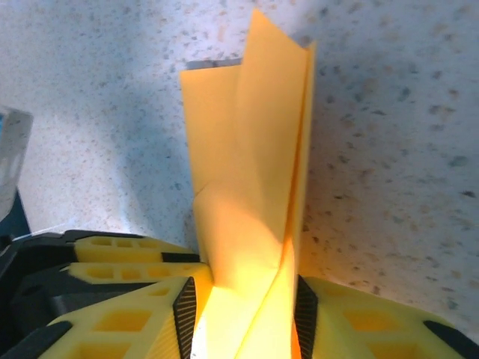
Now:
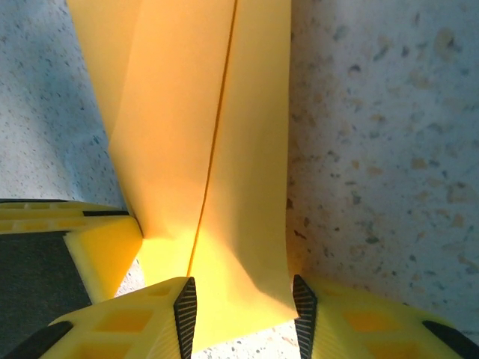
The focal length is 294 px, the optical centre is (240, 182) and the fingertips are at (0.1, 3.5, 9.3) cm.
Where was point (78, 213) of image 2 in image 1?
[157, 255]
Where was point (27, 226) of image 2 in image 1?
[123, 274]
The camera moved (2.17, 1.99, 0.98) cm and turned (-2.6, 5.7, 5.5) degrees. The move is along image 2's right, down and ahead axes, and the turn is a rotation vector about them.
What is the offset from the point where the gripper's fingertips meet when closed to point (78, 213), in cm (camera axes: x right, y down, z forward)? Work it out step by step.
In image 1: (157, 255)
Lens distortion: small
Corrected for the turn = (157, 255) rotated by (2.6, -5.7, -5.5) degrees = (133, 252)
Parallax in x = 133 − 78 = 55 px
Pixels from centre = 133 − 240 = -107 px
Depth = (focal length × move right − pixels from centre × move ahead) / parallax = (294 × 2.17 − (-107) × 0.98) / 55 = (637.98 − (-104.86)) / 55 = 742.84 / 55 = 13.5 cm
Right of the camera = (x − centre x) × depth / focal length = (78 − 240) × 13.5 / 294 = -7.4 cm
Down from the camera = (y − centre y) × depth / focal length = (213 − 182) × 13.5 / 294 = 1.4 cm
Offset = (right, down, depth) − fingertips = (-7.4, 1.4, 13.5) − (0.1, 3.5, 9.3) = (-7.5, -2.1, 4.2) cm
Between the fingers? no
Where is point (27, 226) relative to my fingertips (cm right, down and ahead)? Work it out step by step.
In image 1: (123, 274)
Lens distortion: small
Corrected for the turn = (123, 274) rotated by (2.6, -5.7, -5.5) degrees = (99, 276)
Parallax in x = 99 − 27 = 72 px
Pixels from centre = 99 − 240 = -141 px
Depth = (focal length × move right − pixels from centre × move ahead) / parallax = (294 × 2.17 − (-141) × 0.98) / 72 = (637.98 − (-138.18)) / 72 = 776.16 / 72 = 10.8 cm
Right of the camera = (x − centre x) × depth / focal length = (27 − 240) × 10.8 / 294 = -7.8 cm
Down from the camera = (y − centre y) × depth / focal length = (226 − 182) × 10.8 / 294 = 1.6 cm
Offset = (right, down, depth) − fingertips = (-7.8, 1.6, 10.8) − (0.1, 3.5, 9.3) = (-7.9, -1.9, 1.5) cm
Between the fingers? no
